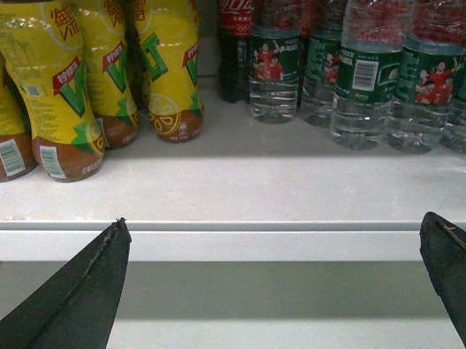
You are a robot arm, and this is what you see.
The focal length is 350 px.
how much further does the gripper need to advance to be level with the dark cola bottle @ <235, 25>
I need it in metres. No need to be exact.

Something like 0.41 metres.

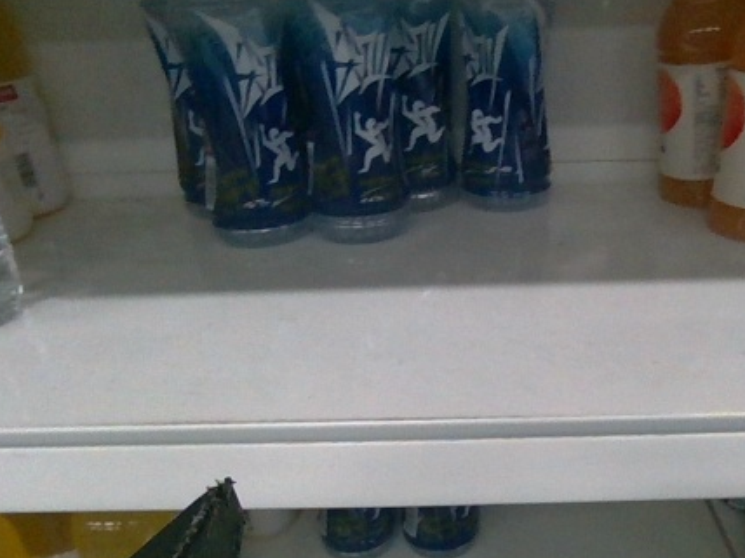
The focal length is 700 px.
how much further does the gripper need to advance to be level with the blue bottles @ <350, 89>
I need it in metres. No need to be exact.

Something like 0.37 metres.

